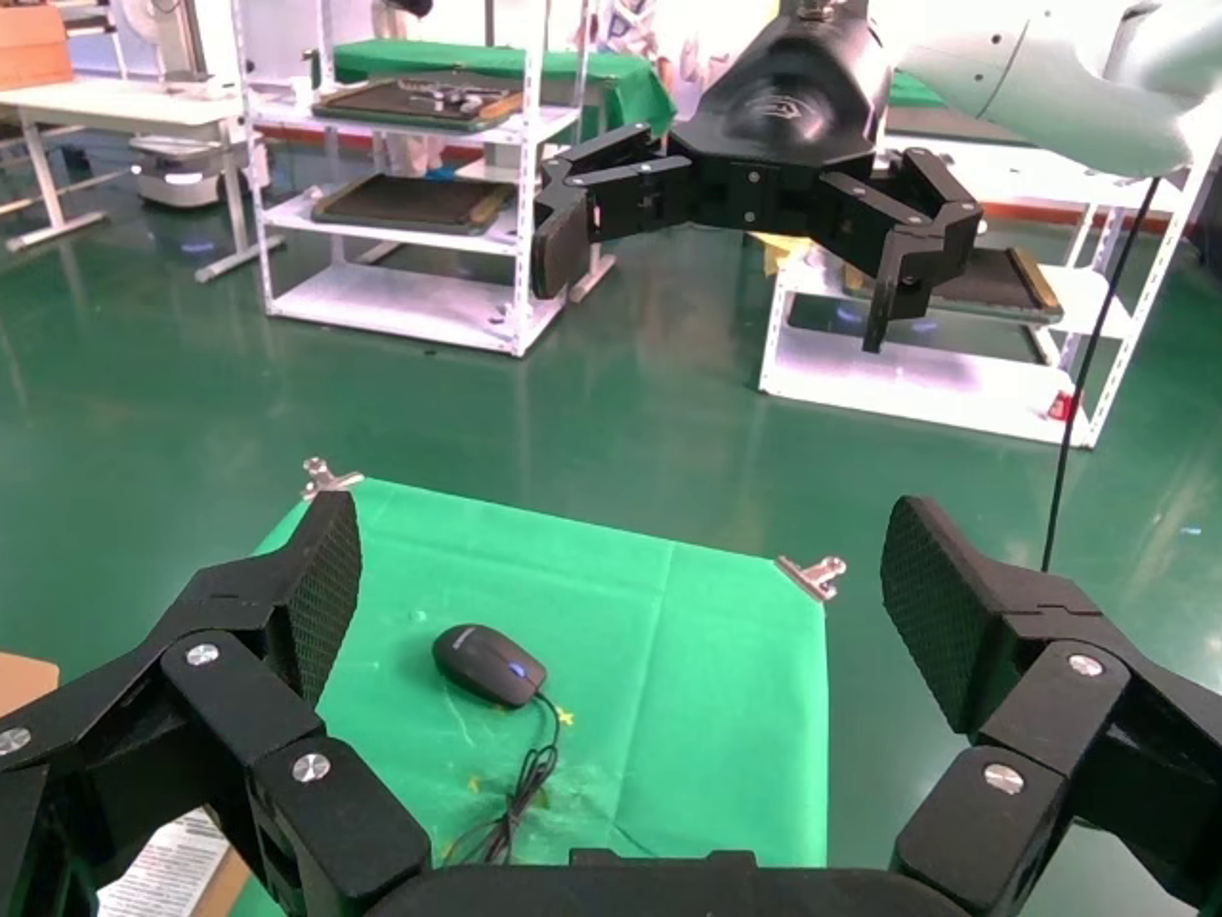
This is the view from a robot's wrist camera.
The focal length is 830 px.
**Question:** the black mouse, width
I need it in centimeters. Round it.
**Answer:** ~5 cm.

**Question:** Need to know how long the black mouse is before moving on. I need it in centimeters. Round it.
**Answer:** ~10 cm.

